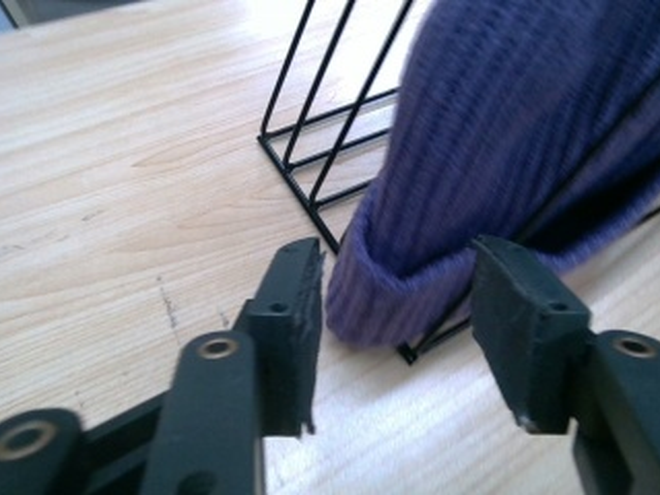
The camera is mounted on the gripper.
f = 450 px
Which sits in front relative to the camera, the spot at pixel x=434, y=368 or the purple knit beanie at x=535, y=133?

The purple knit beanie at x=535, y=133.

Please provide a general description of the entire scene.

The photo shows a pale surface with wood grain, viewed from just behind two dark gripper fingers. A ribbed purple knitted item is draped over a black wire frame, and part of it lies between the fingers.

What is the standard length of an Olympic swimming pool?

An Olympic swimming pool is 50 metres long.

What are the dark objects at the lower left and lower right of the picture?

They are the fingers of a gripper.

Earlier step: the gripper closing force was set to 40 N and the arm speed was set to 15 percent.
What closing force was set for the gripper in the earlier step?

The gripper closing force was set to 40 N.

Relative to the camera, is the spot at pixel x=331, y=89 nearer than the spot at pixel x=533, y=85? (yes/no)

No.

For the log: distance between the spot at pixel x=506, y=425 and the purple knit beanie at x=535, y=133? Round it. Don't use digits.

Twelve centimetres.

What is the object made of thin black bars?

It is a black wire rack or frame.

